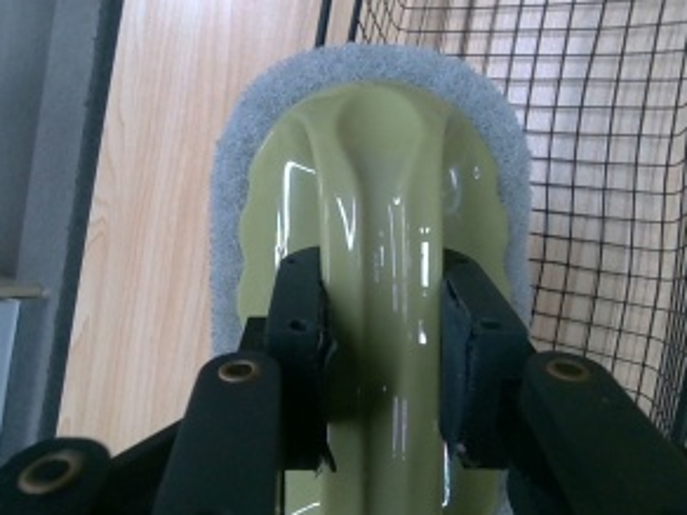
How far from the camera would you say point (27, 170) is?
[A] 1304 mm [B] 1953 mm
[A] 1304 mm
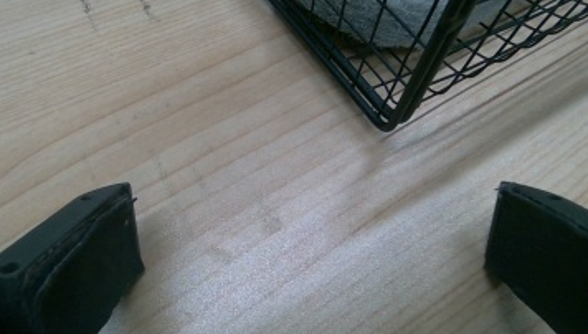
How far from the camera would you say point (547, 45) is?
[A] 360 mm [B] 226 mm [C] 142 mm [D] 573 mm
[C] 142 mm
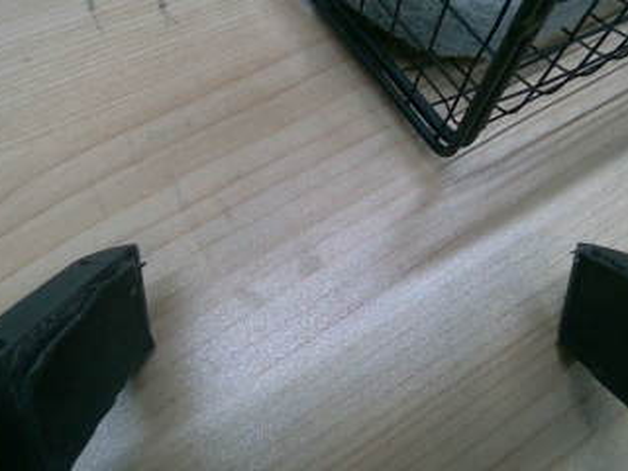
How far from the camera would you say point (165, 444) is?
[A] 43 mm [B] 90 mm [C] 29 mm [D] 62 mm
[B] 90 mm
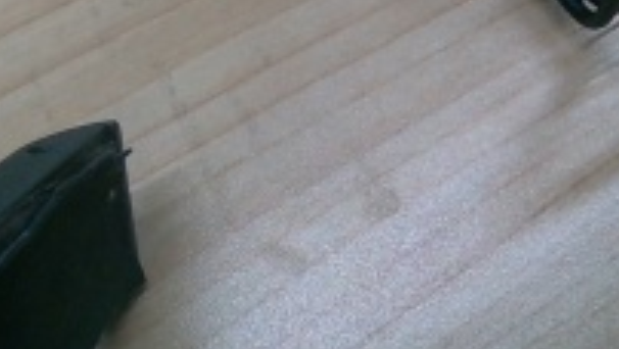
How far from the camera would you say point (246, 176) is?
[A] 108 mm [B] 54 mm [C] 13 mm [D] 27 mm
[A] 108 mm
